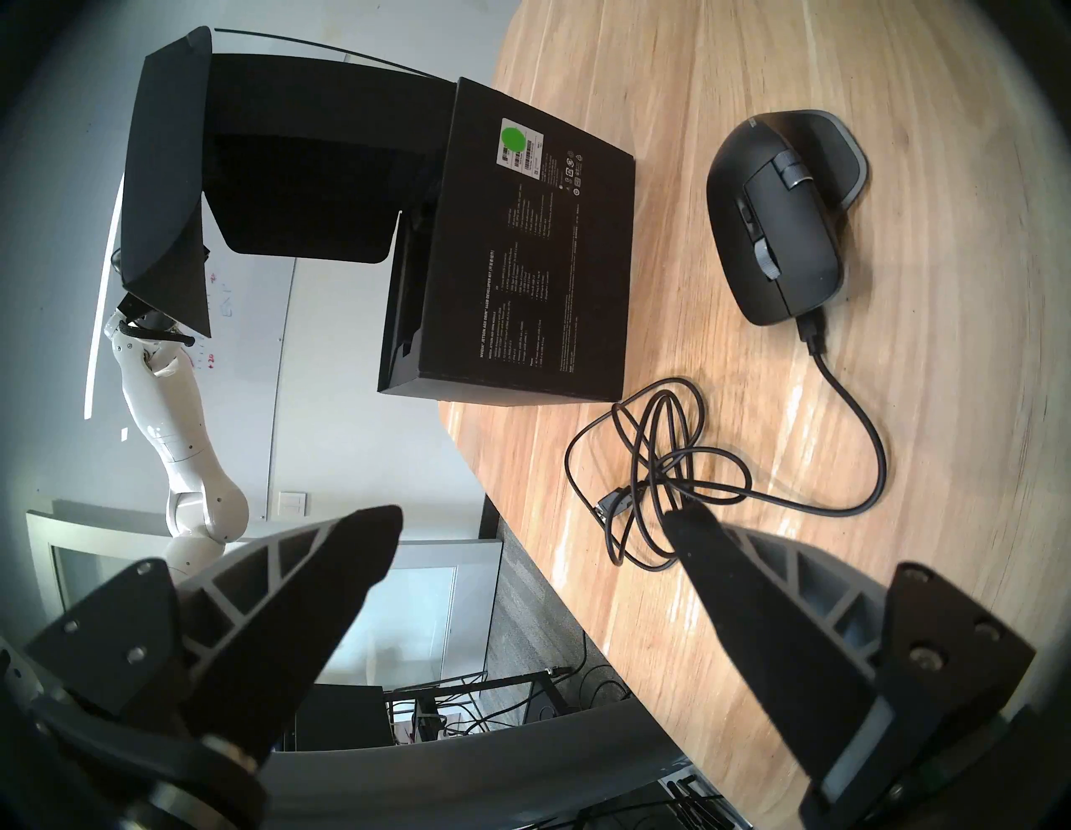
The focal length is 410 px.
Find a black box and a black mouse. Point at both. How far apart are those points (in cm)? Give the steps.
Black box: pixel (507, 306), depth ≈ 26.2 cm
Black mouse: pixel (786, 174), depth ≈ 15.6 cm
Offset across the image ≈ 12.9 cm
Depth offset = 26.2 - 15.6 = 10.6 cm
Straight-line distance = √(offset across the image² + depth offset²) = √(12.9² + 10.6²) = 16.7 cm
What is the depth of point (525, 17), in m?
0.691
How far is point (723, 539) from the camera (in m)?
0.084
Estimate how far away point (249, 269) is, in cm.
170.6
